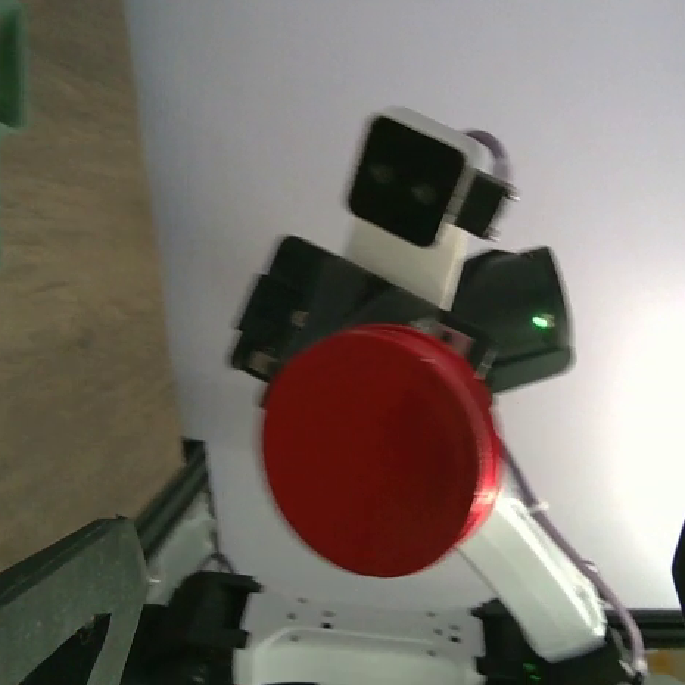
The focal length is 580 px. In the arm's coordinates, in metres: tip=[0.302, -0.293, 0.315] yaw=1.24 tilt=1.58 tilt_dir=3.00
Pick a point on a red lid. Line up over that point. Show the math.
Red lid: at (380, 444)
Going straight down, the gripper lands: left of the image
Offset right in the image ≈ 0.001 m
Offset up in the image ≈ 0.045 m
Image right, in the arm's axes = (cos(yaw), sin(yaw)) = (cos(1.24), sin(1.24)) = (0.325, 0.946)
Image up, in the arm's axes = (-sin(yaw), cos(yaw)) = (-0.946, 0.325)
Move = offset right × image right + offset up × image up = 0.001 × (0.325, 0.946) + 0.045 × (-0.946, 0.325) = (-0.042, 0.016) m
Goal = tip + move = (0.302, -0.293) + (-0.042, 0.016) = (0.260, -0.277) m
Length of the move = √((-0.042)² + 0.016²) = 0.045 m
Lined up already (within 0.02 m)? 0.045 ≥ 0.02, so no
